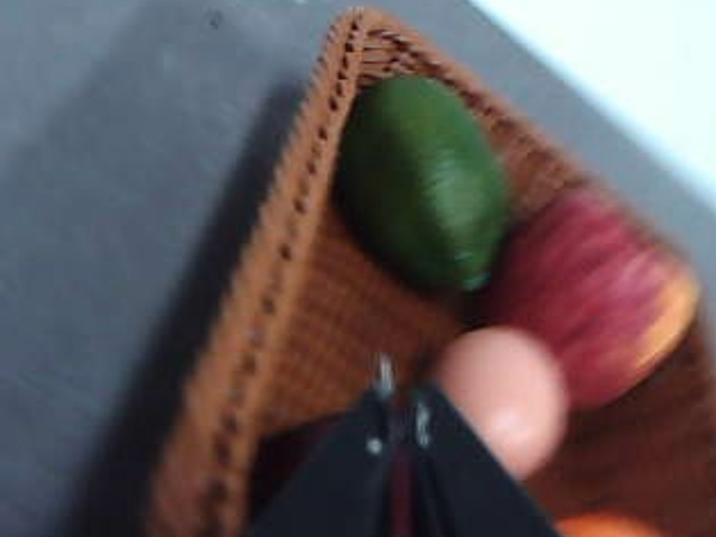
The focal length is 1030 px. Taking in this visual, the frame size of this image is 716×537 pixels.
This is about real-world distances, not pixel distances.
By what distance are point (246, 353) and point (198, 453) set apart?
0.095 ft

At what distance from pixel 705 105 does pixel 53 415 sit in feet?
2.025

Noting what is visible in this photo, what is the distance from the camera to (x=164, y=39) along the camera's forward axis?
0.419 meters

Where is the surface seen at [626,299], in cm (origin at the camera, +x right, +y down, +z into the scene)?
(9.2, 1.1, 35.2)

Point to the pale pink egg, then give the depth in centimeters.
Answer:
(508, 397), 30.8 centimeters

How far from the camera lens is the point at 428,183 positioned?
0.359 metres

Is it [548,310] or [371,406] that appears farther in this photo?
[548,310]

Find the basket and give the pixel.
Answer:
(294, 310)

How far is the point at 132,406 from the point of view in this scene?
282mm

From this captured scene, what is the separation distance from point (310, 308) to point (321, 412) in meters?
0.040

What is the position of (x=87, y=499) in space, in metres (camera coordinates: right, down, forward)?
(-0.063, 0.054, 0.254)

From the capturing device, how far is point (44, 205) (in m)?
0.313

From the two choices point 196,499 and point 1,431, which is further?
point 1,431

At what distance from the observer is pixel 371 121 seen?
1.214 feet

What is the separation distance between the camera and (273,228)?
0.257 metres

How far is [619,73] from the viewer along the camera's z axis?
2.460ft

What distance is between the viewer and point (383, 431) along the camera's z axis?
11.4cm

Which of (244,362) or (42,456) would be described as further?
(42,456)

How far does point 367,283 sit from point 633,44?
45.0cm
